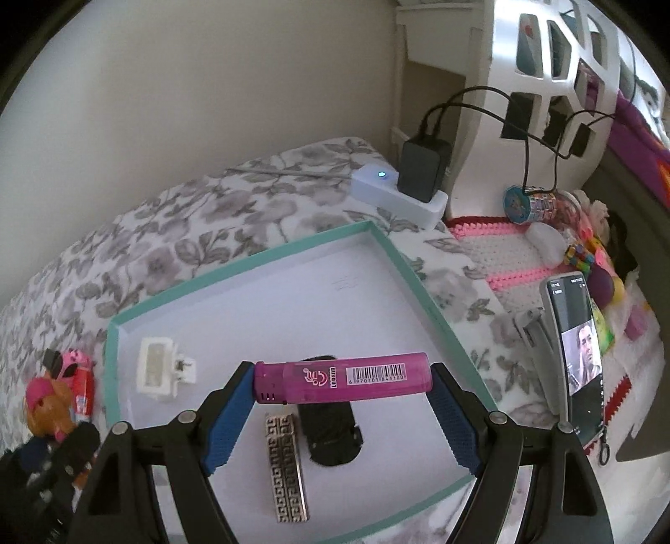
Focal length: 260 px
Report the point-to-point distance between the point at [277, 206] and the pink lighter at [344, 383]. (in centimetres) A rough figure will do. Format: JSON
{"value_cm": 25}

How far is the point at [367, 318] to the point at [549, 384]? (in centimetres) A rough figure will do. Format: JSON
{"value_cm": 18}

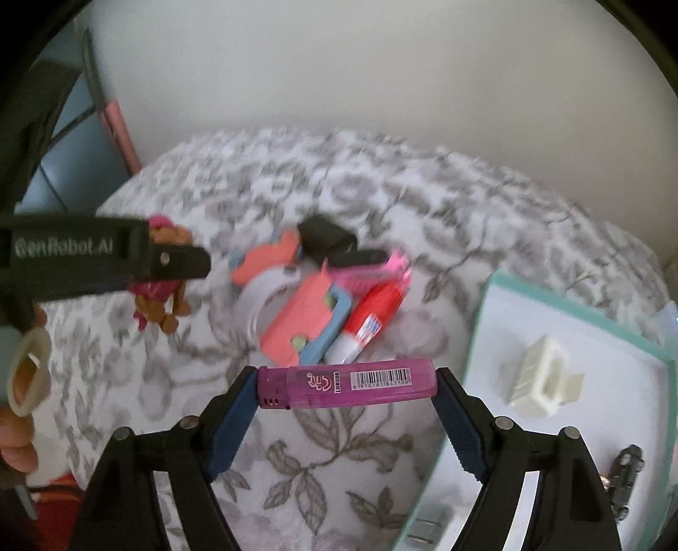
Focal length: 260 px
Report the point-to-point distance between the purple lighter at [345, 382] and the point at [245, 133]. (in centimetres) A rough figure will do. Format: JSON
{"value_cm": 63}

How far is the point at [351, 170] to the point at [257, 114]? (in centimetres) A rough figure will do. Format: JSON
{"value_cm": 41}

